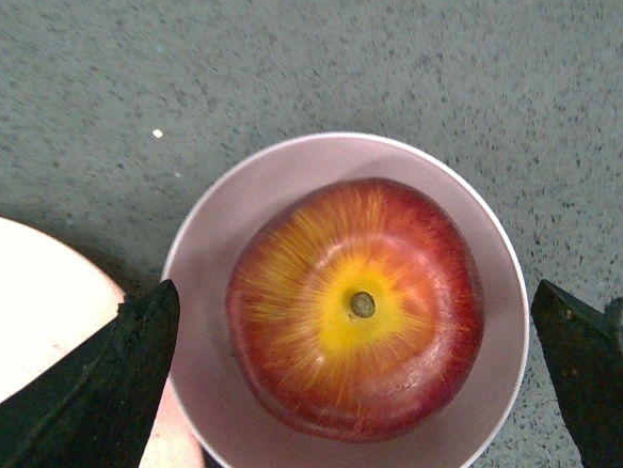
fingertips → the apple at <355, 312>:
1 cm
